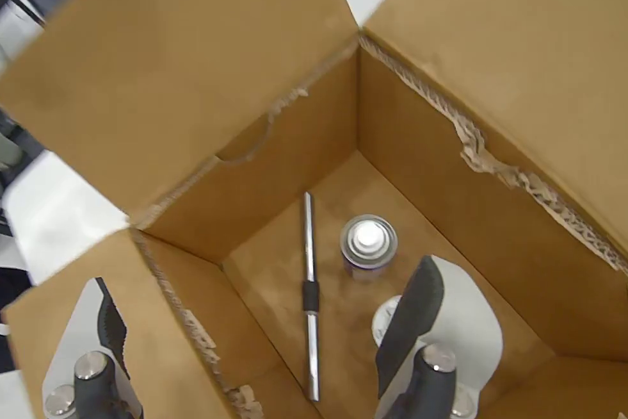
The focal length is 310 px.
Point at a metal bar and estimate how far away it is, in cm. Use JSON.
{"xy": [310, 300], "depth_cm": 33.1}
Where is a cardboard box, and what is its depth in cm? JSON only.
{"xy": [447, 178], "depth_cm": 24.4}
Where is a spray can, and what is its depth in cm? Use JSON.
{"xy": [367, 245], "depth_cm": 24.7}
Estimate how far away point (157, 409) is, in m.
0.205
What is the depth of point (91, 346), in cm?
9.1
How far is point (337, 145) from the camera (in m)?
0.333
